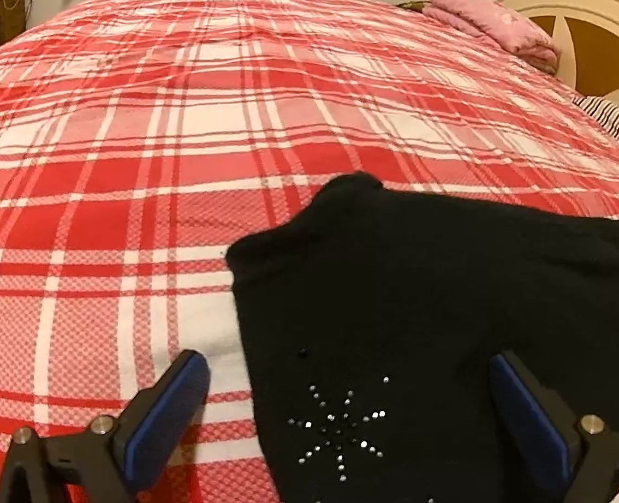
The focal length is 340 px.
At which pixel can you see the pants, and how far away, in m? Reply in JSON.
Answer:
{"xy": [438, 322], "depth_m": 0.125}

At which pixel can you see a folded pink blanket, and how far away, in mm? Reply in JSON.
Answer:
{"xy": [492, 23], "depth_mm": 894}

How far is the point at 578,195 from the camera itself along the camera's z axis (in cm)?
24.1

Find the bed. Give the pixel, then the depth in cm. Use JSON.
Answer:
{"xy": [82, 190], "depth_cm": 14.9}

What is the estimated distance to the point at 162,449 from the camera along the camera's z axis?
6.7 cm

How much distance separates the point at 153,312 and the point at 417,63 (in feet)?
1.559

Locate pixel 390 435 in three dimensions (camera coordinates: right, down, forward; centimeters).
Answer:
(2.6, 6.3, 9.9)

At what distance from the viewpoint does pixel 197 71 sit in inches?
10.40

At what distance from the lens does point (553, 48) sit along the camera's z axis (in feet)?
2.889

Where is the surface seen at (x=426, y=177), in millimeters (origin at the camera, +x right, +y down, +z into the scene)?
(76, -49, 207)

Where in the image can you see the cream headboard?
(612, 43)

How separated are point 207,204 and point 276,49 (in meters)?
0.278

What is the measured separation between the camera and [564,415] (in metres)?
0.058

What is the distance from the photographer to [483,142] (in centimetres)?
27.3

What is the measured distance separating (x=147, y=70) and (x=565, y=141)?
1.811ft

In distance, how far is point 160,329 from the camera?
0.371 ft

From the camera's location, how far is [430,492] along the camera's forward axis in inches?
3.30

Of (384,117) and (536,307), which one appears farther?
(384,117)

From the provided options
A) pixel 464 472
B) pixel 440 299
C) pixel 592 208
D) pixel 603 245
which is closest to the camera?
pixel 464 472

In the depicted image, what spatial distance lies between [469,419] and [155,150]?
0.209 m

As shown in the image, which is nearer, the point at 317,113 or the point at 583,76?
the point at 317,113
